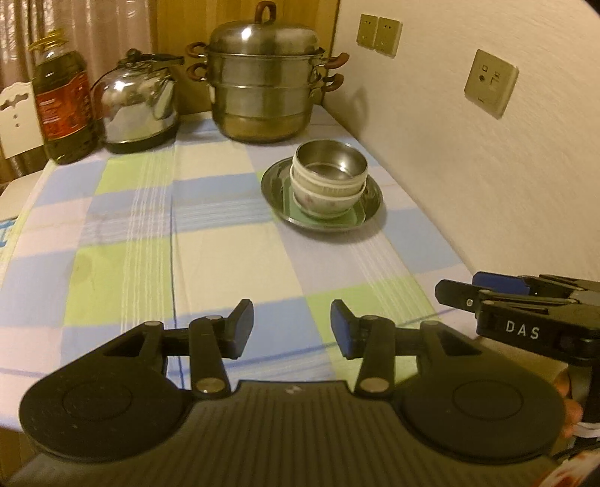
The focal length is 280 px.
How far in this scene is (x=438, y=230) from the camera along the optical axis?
0.485m

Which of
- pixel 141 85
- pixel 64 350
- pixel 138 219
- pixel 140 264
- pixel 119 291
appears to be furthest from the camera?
pixel 141 85

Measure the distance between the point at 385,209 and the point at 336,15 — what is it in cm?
62.8

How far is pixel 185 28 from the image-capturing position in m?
0.543

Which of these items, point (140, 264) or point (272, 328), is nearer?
point (272, 328)

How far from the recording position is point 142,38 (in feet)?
3.419

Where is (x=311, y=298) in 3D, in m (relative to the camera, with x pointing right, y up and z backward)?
(0.024, -0.076, -0.359)

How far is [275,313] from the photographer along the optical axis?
33.9cm

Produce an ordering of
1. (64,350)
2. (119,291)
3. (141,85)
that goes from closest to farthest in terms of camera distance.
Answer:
1. (64,350)
2. (119,291)
3. (141,85)

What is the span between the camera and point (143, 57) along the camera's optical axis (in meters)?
0.504

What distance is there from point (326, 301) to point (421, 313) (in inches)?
5.46

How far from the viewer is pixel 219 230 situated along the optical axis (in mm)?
429

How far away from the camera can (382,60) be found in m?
0.530

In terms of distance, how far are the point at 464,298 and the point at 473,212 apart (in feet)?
0.994

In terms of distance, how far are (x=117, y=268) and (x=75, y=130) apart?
0.427 metres

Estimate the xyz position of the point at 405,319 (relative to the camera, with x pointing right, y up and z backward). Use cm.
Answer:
(15.1, -10.7, -34.5)

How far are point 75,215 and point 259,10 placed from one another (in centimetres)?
55.6

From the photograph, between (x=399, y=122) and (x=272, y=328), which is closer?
(x=272, y=328)

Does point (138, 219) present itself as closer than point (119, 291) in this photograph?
No

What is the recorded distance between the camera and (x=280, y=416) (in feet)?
0.167

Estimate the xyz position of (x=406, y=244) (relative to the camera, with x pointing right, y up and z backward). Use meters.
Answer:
(0.190, -0.007, -0.446)

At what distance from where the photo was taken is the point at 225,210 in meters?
0.460

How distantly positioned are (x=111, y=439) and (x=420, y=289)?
41.5 centimetres
